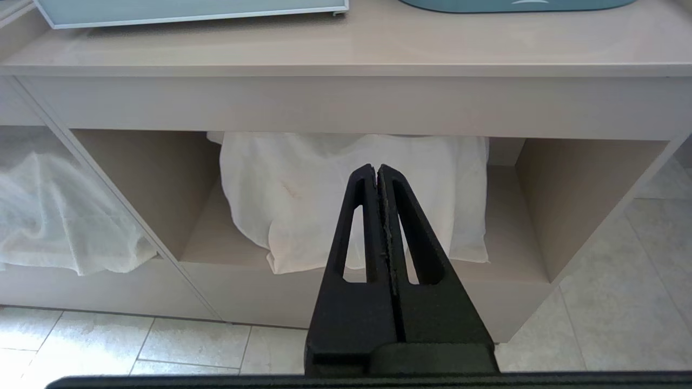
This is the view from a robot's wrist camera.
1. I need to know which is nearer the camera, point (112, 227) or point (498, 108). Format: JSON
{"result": "point (498, 108)"}
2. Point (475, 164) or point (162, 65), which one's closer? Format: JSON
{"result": "point (162, 65)"}
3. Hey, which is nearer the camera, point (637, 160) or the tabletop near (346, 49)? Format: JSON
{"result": "tabletop near (346, 49)"}
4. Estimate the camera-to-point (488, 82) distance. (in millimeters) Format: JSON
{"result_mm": 378}
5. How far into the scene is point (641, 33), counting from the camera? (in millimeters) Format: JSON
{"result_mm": 387}
